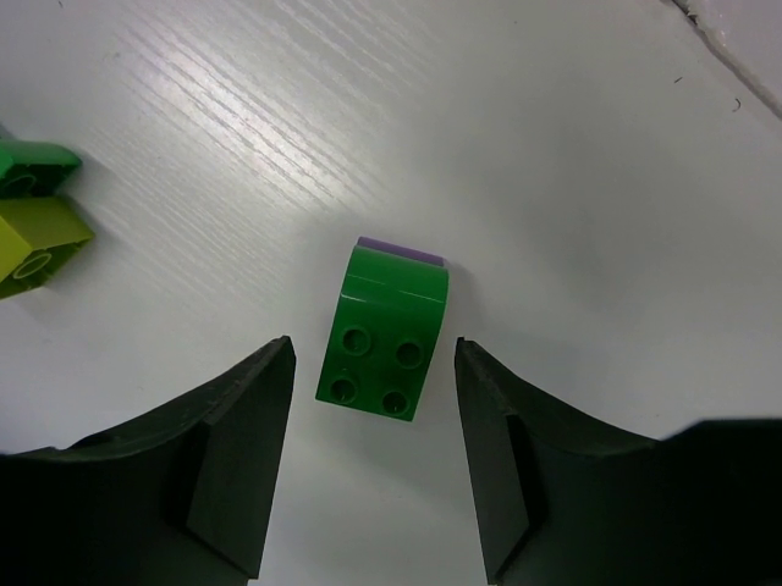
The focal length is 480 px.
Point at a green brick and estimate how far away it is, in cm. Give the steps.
Pixel: (381, 337)
Endpoints: (333, 317), (435, 342)
Span in the image = √((435 - 333)² + (342 - 317)²) = 105 px
Real span ≈ 3.1 cm
Distance = focal length · real span / span in the image = 480 · 3.1 / 105 = 14.2 cm
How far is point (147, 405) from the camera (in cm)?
19.2
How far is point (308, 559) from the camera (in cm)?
21.0
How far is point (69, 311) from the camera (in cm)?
18.2
